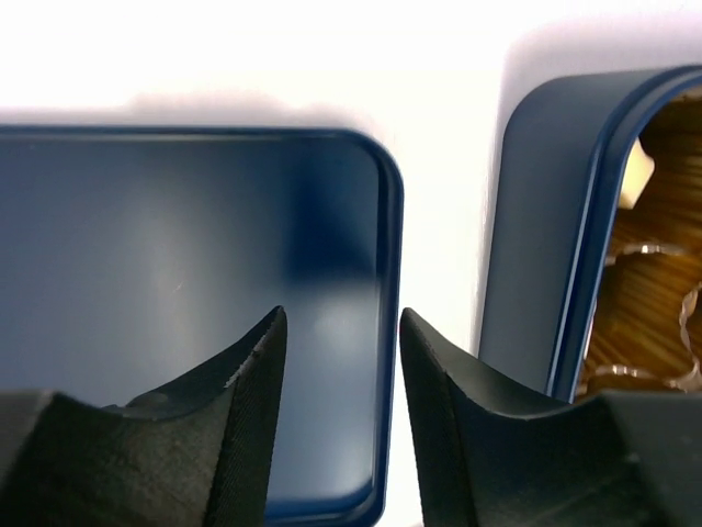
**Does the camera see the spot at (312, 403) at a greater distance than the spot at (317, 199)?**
Yep

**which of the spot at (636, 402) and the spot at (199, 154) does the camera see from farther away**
spot at (199, 154)

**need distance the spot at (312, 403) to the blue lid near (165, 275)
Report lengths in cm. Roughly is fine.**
8

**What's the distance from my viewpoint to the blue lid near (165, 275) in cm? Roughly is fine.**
16

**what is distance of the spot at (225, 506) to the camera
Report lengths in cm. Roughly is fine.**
8

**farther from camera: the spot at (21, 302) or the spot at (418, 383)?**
spot at (21, 302)

